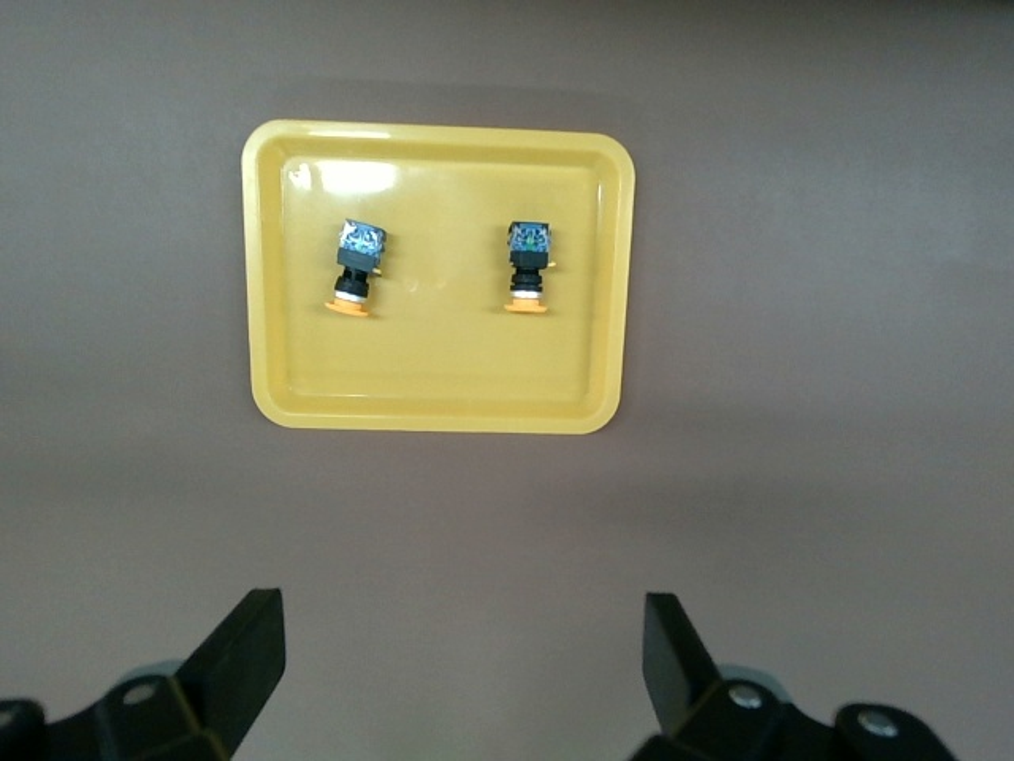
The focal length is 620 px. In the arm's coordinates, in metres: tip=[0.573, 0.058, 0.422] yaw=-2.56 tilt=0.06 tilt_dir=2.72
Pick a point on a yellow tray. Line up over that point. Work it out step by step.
Yellow tray: pixel (438, 360)
Where the gripper would land: (481, 372)
Gap right in the image: about -0.040 m
Gap up in the image: about 0.012 m
Image right, in the arm's axes = (cos(yaw), sin(yaw)) = (cos(-2.56), sin(-2.56)) = (-0.836, -0.549)
Image up, in the arm's axes = (-sin(yaw), cos(yaw)) = (0.549, -0.836)
Move = gap right * image right + gap up * image up = -0.040 * (-0.836, -0.549) + 0.012 * (0.549, -0.836) = (0.040, 0.012) m
Goal = tip + move = (0.573, 0.058) + (0.040, 0.012) = (0.613, 0.070) m
Distance to move = sqrt(0.040^2 + 0.012^2) = 0.042 m
Lined up to begin with (within 0.02 m)? 0.042 >= 0.02, so no
